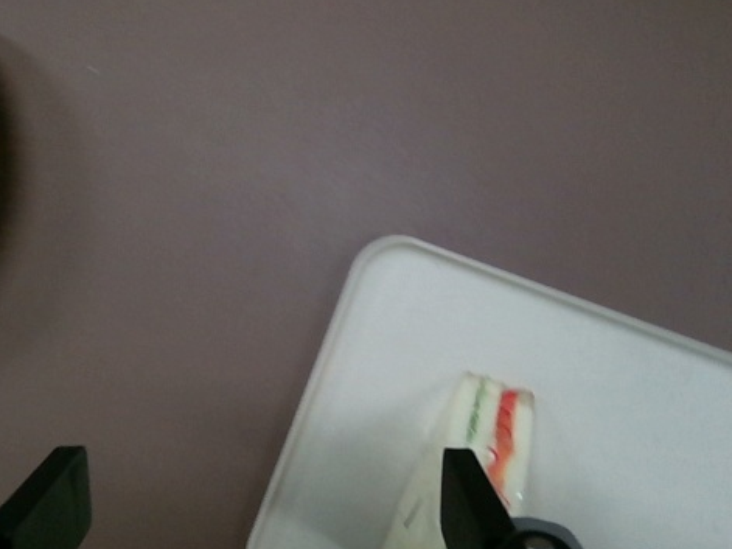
(1) Does the tray at (651, 412) lie on the left-hand or right-hand side of the gripper?
Solution: Right
(2) How far must the jaws travel forward to reach the level of the tray at (651, 412), in cm? Roughly is fine. Write numbers in words.
Solution: Twenty-two centimetres
